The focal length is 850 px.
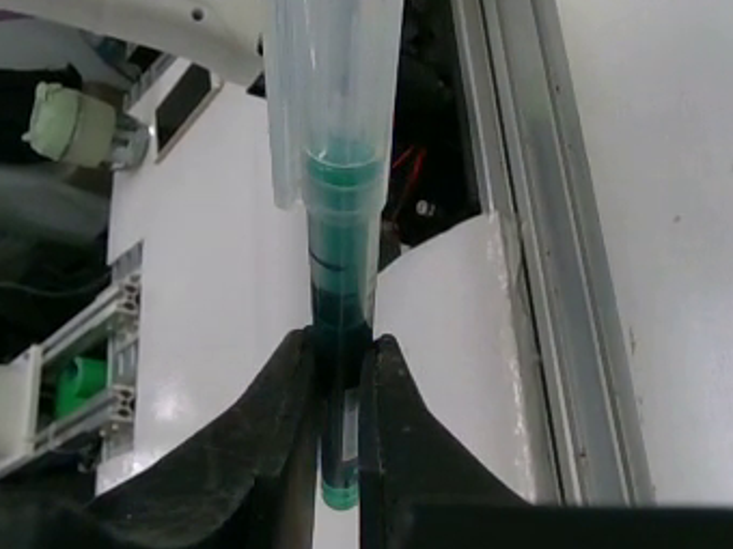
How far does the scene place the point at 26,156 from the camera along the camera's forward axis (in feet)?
8.76

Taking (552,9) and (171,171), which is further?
(171,171)

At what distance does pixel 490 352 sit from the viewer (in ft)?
1.66

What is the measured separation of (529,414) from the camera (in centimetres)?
47.7

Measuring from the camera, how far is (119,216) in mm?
1023

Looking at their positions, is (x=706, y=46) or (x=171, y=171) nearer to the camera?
(x=706, y=46)

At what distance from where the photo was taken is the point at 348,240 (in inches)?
4.53

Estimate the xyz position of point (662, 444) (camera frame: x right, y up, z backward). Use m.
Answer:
(0.145, -0.083, -0.413)

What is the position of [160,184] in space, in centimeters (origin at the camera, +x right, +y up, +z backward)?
(-23.1, 10.2, -95.0)

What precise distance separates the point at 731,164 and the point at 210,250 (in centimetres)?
53.0

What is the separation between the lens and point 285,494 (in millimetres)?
80

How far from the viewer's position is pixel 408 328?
567mm

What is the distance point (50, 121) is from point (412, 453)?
3.079 ft

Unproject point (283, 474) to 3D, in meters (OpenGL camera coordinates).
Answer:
(-0.008, -0.020, -0.087)

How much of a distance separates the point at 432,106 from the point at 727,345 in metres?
0.27

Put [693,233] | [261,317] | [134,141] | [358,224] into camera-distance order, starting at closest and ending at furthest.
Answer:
[358,224] → [693,233] → [261,317] → [134,141]

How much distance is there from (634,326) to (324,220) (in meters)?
0.36

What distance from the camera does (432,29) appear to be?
62.1 cm

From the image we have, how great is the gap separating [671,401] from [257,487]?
0.37m

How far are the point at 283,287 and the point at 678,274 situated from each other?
1.184 ft

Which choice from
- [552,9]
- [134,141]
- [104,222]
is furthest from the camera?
[104,222]

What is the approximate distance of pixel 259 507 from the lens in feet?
0.25

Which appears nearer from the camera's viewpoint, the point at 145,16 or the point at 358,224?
the point at 358,224
